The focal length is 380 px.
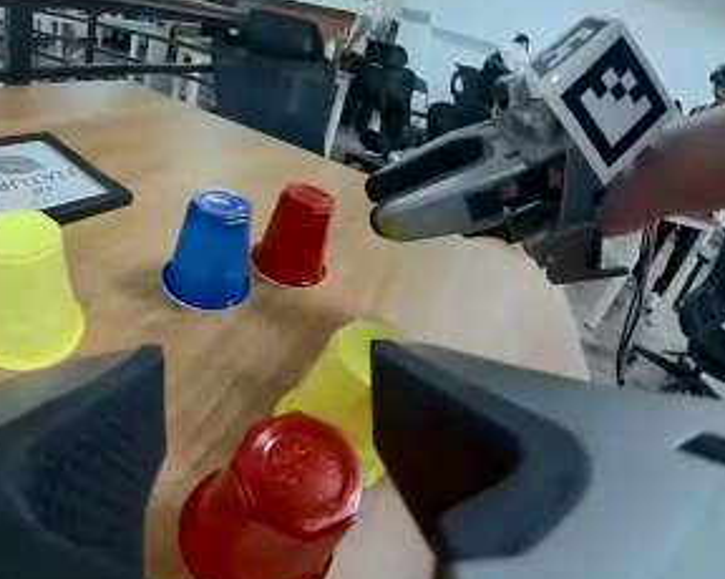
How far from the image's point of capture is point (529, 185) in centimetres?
22.1

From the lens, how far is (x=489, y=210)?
0.227 metres

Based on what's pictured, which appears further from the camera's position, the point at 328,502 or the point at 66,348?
the point at 66,348

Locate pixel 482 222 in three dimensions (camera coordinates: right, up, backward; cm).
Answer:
(7.3, 3.7, -23.2)

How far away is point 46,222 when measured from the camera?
168 millimetres

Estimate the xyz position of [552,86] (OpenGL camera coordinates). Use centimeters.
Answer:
(10.7, 9.9, -18.1)

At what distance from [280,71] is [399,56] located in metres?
1.207

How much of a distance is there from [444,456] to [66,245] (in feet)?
1.056

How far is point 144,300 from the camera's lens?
257 millimetres

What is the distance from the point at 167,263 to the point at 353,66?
256.6cm

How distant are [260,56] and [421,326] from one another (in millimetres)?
1191

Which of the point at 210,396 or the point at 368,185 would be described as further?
the point at 368,185

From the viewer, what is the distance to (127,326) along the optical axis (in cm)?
23.5

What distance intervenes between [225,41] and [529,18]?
4.106 m

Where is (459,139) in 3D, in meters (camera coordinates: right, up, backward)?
(0.078, 0.109, -0.278)

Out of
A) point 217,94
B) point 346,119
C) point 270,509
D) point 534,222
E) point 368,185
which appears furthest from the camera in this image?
point 346,119

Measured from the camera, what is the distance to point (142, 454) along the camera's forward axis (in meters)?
0.082

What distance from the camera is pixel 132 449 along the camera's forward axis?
7.7 centimetres

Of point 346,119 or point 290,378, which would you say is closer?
point 290,378

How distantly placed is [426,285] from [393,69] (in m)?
2.184

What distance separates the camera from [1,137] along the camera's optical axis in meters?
0.303

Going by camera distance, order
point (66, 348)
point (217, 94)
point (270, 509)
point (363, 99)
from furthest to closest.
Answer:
point (363, 99) > point (217, 94) > point (66, 348) > point (270, 509)

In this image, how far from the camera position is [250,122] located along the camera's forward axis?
119.6 cm
